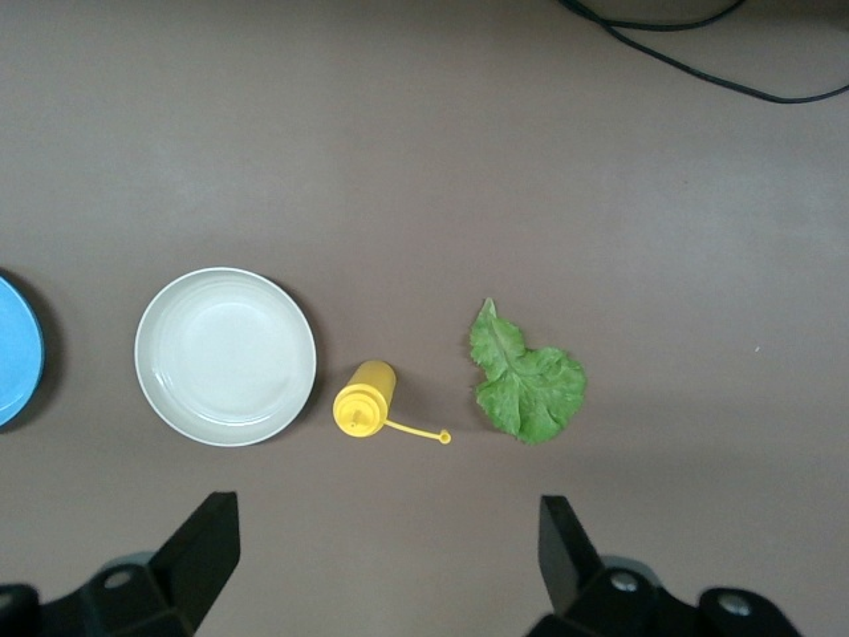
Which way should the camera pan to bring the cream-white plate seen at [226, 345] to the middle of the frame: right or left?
Left
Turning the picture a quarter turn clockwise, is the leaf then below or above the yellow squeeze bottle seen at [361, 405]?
Below
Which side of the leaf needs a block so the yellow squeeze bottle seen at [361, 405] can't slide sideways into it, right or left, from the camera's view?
Left
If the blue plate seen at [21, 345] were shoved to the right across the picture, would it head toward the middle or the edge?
The middle
